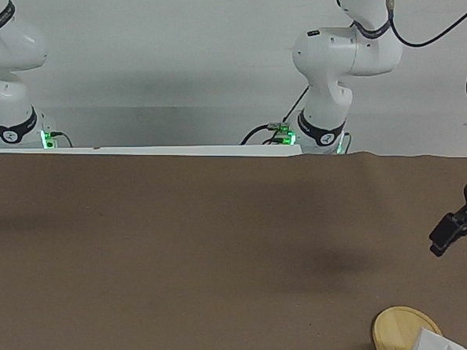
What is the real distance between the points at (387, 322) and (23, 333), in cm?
72.1
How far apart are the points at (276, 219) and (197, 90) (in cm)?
88.5
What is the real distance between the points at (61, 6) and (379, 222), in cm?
116.9
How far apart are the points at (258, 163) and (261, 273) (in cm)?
33.8
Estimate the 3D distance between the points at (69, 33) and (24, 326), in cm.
109.5
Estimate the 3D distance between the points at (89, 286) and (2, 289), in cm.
17.9
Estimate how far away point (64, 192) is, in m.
1.170
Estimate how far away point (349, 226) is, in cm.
111.3
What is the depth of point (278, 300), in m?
1.003
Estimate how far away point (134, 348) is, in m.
0.934
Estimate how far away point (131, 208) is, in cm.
113.9
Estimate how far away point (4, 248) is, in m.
1.071
